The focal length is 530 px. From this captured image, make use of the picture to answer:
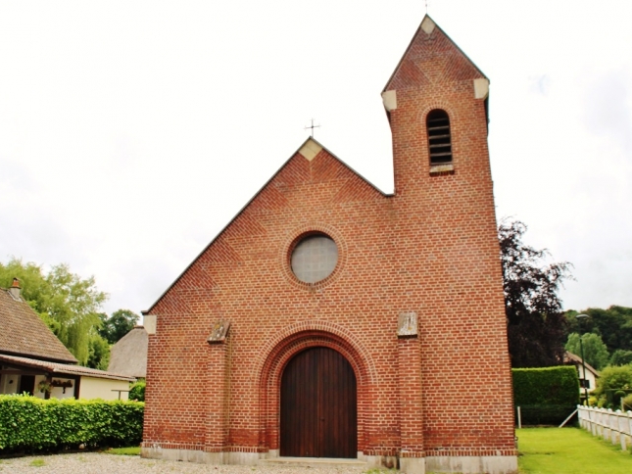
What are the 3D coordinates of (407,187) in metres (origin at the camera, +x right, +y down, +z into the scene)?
(2.35, -1.27, 13.80)

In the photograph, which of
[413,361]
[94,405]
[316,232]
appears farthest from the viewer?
[94,405]

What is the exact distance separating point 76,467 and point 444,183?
11139 millimetres

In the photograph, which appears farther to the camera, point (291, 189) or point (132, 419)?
point (132, 419)

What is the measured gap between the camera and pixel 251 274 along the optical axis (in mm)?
14256

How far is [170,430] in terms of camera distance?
13693 millimetres

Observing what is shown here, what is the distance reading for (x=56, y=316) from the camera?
37.4 meters

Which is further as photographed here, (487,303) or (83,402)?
(83,402)

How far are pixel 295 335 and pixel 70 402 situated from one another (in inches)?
310

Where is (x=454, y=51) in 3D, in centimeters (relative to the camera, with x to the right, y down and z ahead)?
(372, -500, 1445)

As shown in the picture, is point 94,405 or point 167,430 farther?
point 94,405

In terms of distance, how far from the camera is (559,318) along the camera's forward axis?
29901 millimetres

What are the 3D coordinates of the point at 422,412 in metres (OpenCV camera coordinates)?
(2.40, 3.95, 12.04)

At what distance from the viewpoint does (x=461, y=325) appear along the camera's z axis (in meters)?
12.5

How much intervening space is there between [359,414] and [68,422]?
29.8 feet

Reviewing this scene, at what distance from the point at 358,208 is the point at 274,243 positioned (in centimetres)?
241

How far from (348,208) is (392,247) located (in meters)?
1.59

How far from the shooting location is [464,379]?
12101 millimetres

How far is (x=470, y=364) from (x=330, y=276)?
394 cm

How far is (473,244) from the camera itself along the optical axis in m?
12.9

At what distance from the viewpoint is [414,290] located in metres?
12.9

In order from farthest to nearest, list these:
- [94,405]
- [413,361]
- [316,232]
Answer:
1. [94,405]
2. [316,232]
3. [413,361]

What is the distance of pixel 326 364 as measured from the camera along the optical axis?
529 inches
